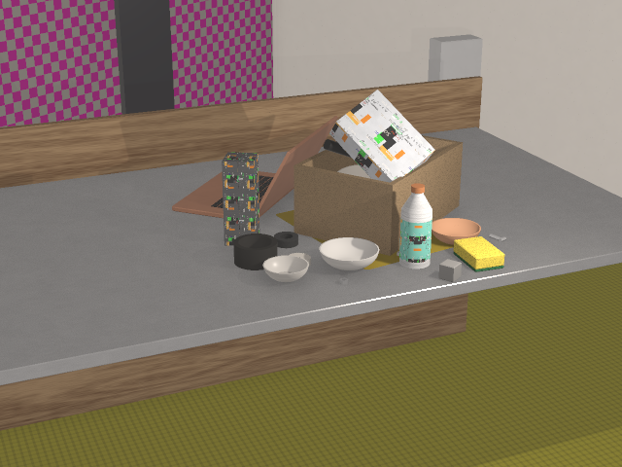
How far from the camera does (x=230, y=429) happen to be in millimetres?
3005

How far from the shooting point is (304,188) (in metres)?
2.395

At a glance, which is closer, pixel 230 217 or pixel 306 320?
pixel 306 320

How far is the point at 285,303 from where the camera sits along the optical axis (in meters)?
2.103

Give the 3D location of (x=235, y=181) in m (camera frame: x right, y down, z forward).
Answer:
(-0.171, -0.118, 2.319)

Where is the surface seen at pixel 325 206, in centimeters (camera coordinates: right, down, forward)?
(3.3, -6.2, 238.1)

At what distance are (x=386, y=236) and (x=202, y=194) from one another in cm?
58.6

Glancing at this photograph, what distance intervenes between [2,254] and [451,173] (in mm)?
1090

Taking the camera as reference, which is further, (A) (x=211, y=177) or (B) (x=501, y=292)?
(B) (x=501, y=292)

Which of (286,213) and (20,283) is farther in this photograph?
(286,213)

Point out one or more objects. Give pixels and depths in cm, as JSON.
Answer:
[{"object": "box", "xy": [240, 195], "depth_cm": 233.1}, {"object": "bowl", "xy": [286, 268], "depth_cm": 224.3}]

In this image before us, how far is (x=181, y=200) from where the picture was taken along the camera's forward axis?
2624 millimetres

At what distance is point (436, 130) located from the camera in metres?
3.241

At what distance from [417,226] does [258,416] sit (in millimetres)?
1089

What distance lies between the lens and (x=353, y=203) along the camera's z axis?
2.336 meters

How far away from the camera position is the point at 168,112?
2.862 metres

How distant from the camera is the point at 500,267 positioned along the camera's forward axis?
2262 mm

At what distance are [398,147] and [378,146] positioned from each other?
49 mm
